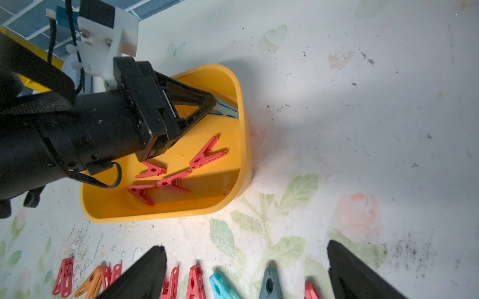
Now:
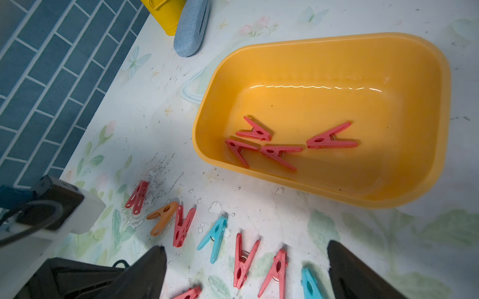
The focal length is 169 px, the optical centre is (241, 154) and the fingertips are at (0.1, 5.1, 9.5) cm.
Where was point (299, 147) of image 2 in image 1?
[185, 170]
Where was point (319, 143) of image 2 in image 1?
[198, 162]
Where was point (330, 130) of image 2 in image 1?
[204, 147]
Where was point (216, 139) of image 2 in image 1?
[119, 191]
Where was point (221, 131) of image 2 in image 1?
[122, 182]
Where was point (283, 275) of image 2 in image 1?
[197, 288]
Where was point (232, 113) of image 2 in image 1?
[129, 160]
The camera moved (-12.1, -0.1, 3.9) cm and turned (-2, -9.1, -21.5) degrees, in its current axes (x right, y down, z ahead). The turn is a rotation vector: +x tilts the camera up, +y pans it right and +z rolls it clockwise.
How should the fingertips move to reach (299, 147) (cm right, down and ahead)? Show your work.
Same point in image 1: (185, 170)
Lens distortion: small
Corrected for the turn = (185, 170) rotated by (2, 9.1, 21.5) degrees = (212, 148)
Shift in x = 212 - 299 = -87 px
Pixels from centre = 212 - 241 = -29 px
Depth = (focal length * move right - pixels from centre * move ahead) / shift = (169 * (-12.1) - (-29) * 3.9) / (-87) = (-2044.9 - (-113.1)) / (-87) = -1931.8 / (-87) = 22.2 cm
Right of the camera = (x - centre x) * depth / focal length = (299 - 241) * 22.2 / 169 = 7.6 cm
Down from the camera = (y - centre y) * depth / focal length = (147 - 154) * 22.2 / 169 = -0.9 cm
From the fingertips = (right, down, depth) - fingertips = (7.6, -0.9, 22.2) - (0.1, 5.1, 9.5) = (7.5, -6.0, 12.7) cm
Would closing now pinch that exact spot? no
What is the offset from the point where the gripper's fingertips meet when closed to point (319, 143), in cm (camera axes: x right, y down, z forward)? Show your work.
Same point in image 1: (198, 162)
Lens distortion: small
Corrected for the turn = (198, 162) rotated by (2, 9.1, 21.5) degrees = (226, 145)
Shift in x = 226 - 319 = -93 px
Pixels from centre = 226 - 241 = -15 px
Depth = (focal length * move right - pixels from centre * move ahead) / shift = (169 * (-12.1) - (-15) * 3.9) / (-93) = (-2044.9 - (-58.5)) / (-93) = -1986.4 / (-93) = 21.4 cm
Right of the camera = (x - centre x) * depth / focal length = (319 - 241) * 21.4 / 169 = 9.9 cm
Down from the camera = (y - centre y) * depth / focal length = (143 - 154) * 21.4 / 169 = -1.4 cm
From the fingertips = (right, down, depth) - fingertips = (9.9, -1.4, 21.4) - (0.1, 5.1, 9.5) = (9.8, -6.5, 11.9) cm
Would closing now pinch that exact spot? no
